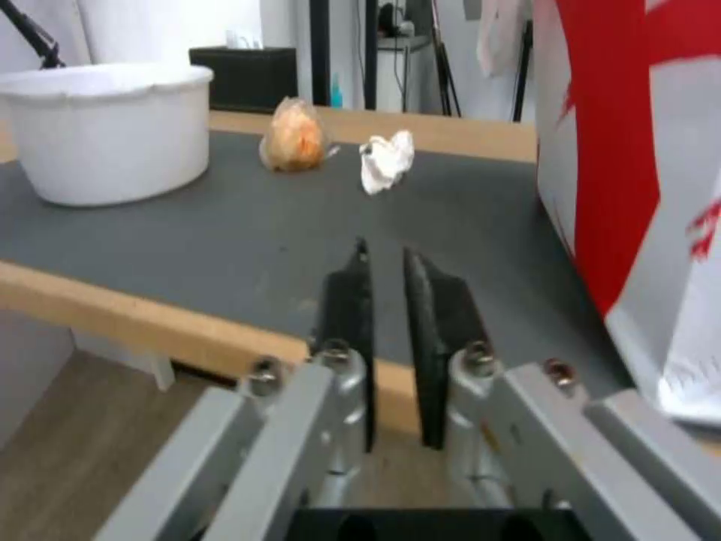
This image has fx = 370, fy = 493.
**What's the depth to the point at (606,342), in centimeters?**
Approximately 23.8 centimeters.

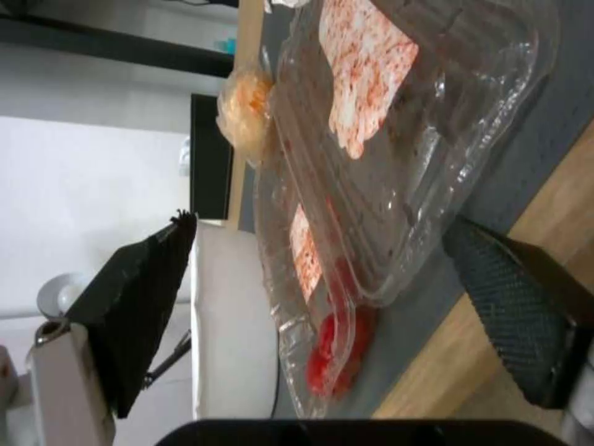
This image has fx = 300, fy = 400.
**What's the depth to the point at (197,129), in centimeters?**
Approximately 70.6 centimeters.

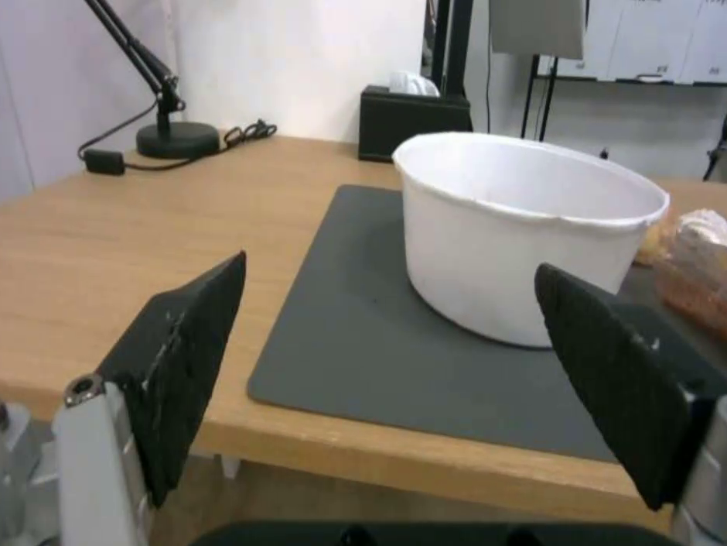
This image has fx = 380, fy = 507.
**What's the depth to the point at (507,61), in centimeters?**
Approximately 261.3 centimeters.

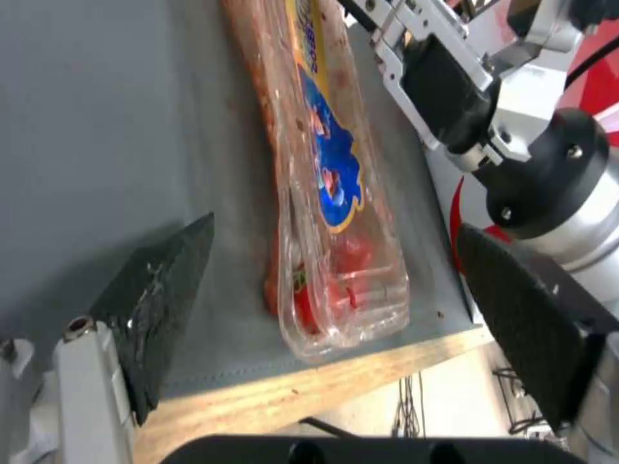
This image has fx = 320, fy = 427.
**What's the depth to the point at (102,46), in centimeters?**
Approximately 12.9 centimeters.

